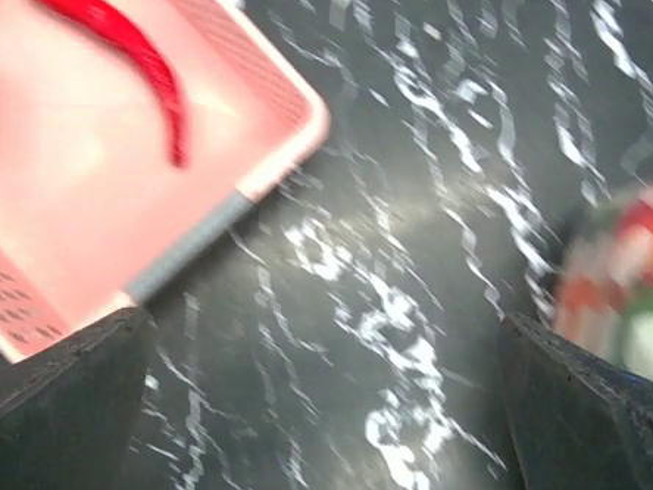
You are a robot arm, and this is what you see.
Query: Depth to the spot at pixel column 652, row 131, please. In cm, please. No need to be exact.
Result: 43 centimetres
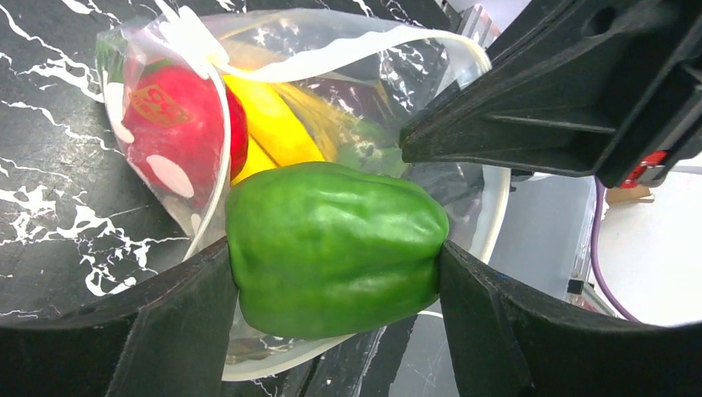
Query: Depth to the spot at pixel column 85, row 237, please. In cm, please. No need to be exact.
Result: 28 centimetres
